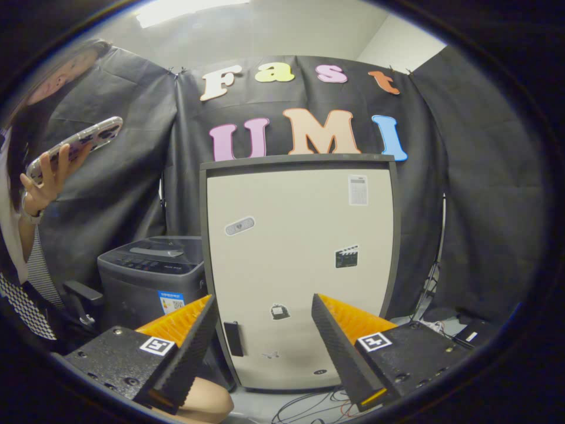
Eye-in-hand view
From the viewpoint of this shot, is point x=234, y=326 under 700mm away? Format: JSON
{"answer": true}
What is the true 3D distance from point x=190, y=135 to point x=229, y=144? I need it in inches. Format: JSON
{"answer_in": 9.4}
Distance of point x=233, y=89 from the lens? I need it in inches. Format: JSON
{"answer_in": 32.3}
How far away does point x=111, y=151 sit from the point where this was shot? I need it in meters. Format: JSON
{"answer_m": 0.532}
